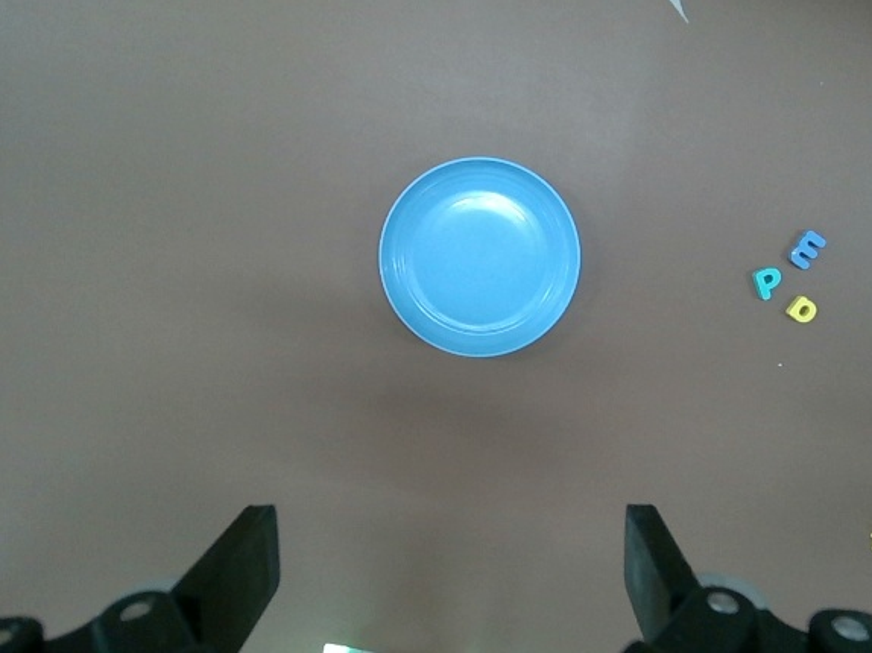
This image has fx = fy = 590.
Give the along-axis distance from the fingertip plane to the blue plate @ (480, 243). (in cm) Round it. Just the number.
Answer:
44
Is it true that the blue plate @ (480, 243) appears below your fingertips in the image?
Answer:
no
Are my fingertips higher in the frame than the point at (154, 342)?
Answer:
no
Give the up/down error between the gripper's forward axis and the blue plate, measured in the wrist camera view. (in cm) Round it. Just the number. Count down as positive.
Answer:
-8
